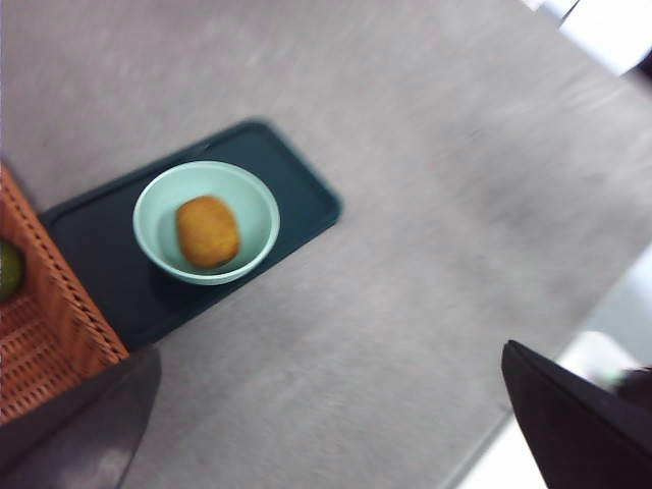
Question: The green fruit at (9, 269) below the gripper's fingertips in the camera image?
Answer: No

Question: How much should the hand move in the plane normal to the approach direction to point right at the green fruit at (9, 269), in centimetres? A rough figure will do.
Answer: Left 25 centimetres and down 7 centimetres

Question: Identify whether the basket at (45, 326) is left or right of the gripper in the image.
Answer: Left

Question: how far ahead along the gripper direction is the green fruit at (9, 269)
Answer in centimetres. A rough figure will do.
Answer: 22 centimetres

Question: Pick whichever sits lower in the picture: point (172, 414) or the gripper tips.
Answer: Point (172, 414)

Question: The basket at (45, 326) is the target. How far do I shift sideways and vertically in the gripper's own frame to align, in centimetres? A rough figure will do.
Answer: Left 24 centimetres and down 13 centimetres

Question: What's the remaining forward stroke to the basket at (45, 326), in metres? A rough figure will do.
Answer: 0.23 metres

